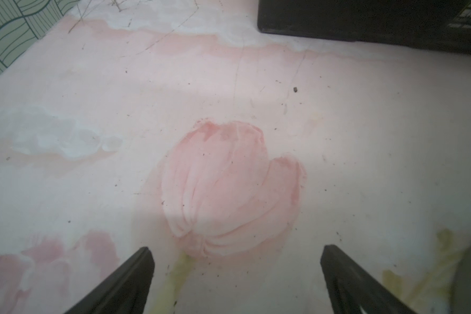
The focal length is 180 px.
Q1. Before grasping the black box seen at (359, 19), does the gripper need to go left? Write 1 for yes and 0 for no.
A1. 0

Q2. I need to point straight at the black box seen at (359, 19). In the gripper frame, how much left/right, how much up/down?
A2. right by 6 in; up by 5 in

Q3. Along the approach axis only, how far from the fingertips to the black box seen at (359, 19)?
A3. 7 in

